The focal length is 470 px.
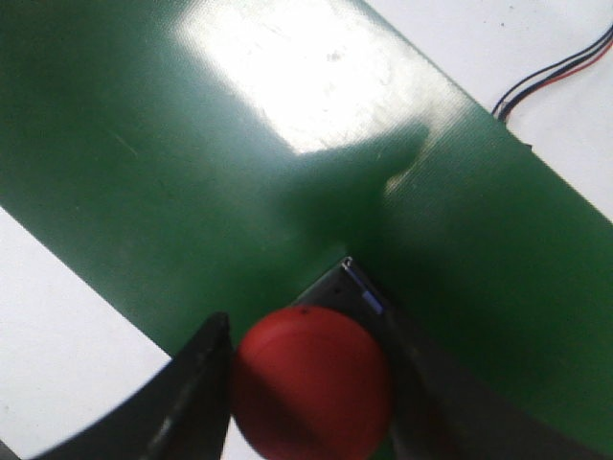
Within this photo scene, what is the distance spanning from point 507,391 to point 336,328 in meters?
0.11

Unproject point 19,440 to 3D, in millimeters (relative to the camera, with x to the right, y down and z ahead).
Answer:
(-164, 128, 274)

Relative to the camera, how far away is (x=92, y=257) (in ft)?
0.61

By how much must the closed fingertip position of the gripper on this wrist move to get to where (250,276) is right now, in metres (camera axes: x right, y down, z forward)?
(-0.023, -0.010, 0.063)

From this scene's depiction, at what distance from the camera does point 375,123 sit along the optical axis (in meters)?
0.17

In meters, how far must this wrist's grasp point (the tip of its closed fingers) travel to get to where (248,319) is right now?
0.07

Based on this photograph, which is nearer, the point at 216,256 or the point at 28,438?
the point at 216,256

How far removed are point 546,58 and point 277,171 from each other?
14.9 centimetres

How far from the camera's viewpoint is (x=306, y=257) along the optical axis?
17.7 cm

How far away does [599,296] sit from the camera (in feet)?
0.56

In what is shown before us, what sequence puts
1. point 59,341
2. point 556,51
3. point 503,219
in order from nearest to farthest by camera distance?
point 503,219, point 556,51, point 59,341

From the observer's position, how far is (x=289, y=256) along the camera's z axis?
0.582ft

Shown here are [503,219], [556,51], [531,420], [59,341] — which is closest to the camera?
[531,420]

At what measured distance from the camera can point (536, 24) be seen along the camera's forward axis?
228 millimetres

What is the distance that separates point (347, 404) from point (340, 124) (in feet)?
0.34

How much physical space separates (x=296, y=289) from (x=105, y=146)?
90mm

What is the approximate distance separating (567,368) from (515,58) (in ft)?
0.47

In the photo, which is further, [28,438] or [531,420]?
[28,438]

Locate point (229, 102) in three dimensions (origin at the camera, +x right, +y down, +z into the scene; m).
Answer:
(-0.027, -0.043, 0.174)

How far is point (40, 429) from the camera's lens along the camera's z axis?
0.27m

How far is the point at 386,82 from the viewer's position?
0.551 ft

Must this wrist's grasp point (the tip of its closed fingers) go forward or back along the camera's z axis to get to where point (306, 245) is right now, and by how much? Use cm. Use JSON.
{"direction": "forward", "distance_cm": 6.0}

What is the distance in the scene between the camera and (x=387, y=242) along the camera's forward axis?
0.17 meters

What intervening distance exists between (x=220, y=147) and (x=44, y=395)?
0.20 meters

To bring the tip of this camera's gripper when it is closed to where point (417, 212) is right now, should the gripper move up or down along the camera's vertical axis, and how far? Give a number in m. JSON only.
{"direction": "up", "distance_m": 0.034}

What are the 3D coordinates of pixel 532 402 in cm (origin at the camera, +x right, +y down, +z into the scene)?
(8.4, 6.8, 17.5)

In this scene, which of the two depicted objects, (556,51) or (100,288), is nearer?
(100,288)
